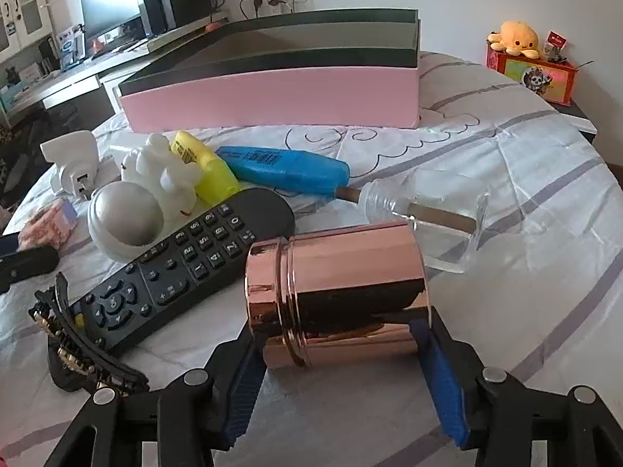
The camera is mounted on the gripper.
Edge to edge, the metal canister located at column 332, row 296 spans 2.0 in.
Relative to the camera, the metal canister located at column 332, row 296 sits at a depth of 3.4 in.
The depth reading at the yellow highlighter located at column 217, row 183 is 6.6 in.
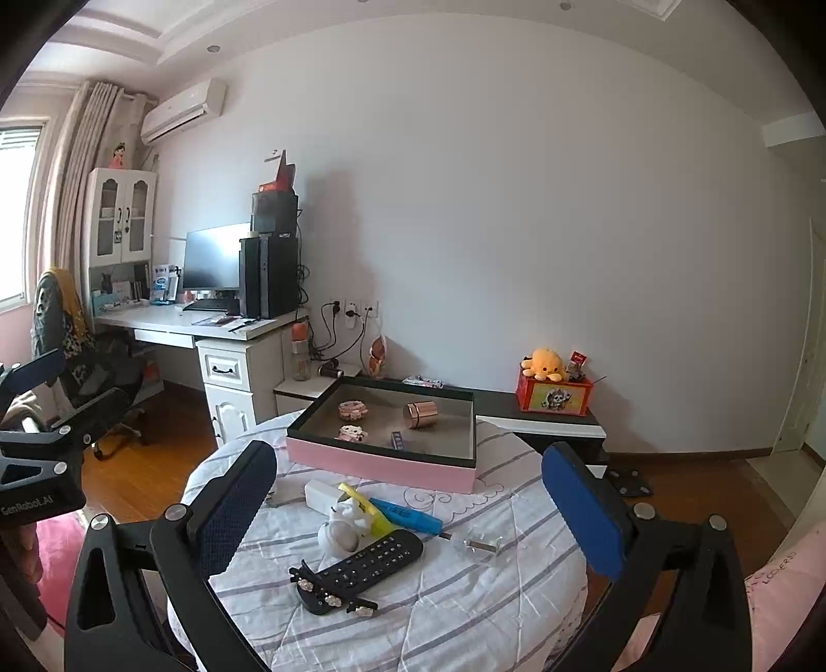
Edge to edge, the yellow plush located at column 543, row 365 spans 5.3 in.
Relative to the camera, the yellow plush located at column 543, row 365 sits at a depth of 49.6 in.
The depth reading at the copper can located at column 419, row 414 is 21.6 in.
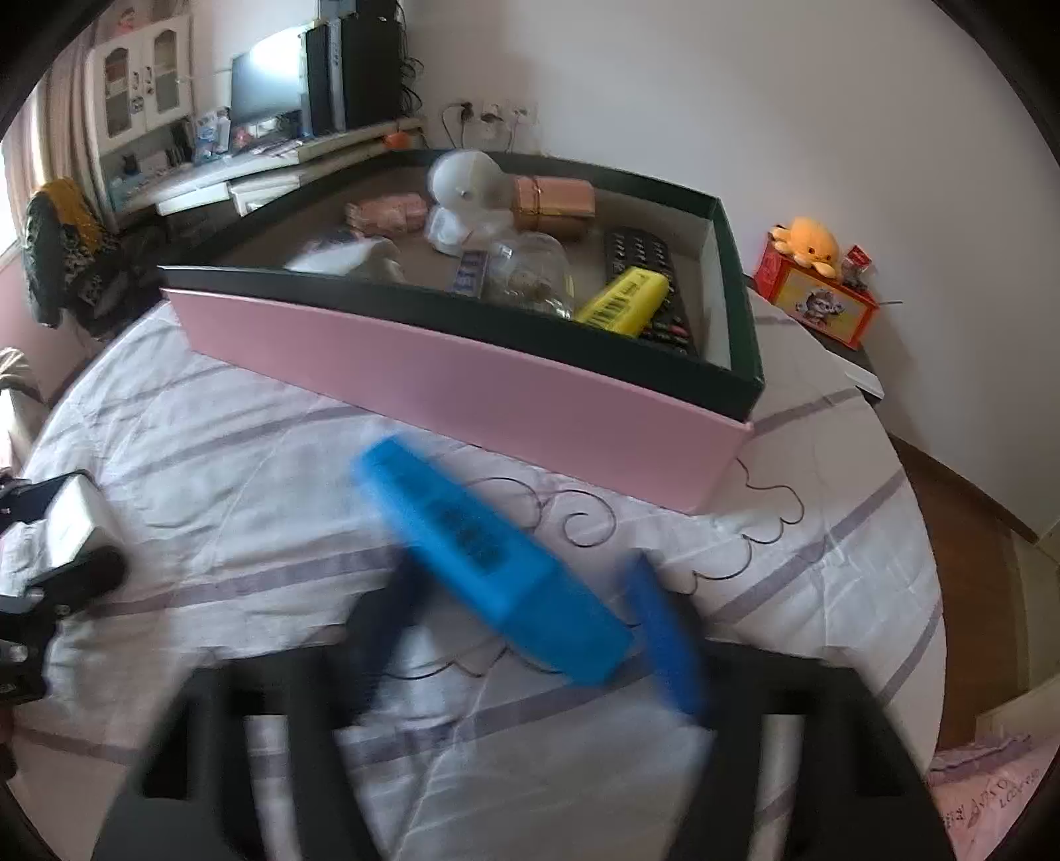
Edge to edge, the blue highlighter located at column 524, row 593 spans 1.0 in.
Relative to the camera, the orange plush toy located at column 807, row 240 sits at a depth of 27.5 in.
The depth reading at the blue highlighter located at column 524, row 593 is 3.8 in.
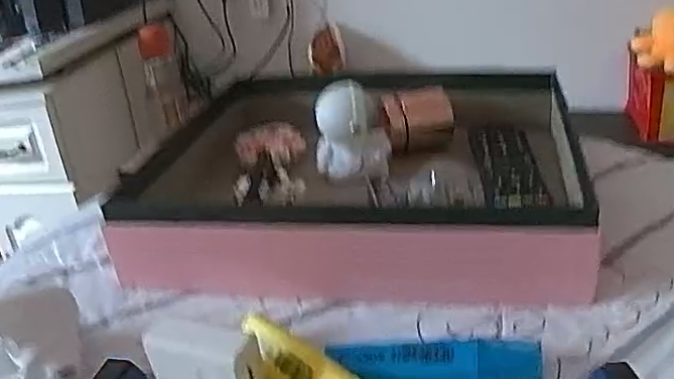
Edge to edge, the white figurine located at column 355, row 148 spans 1.7 in.
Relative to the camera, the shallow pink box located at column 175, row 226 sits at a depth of 13.0 in.
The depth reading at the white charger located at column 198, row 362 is 10.0 in.
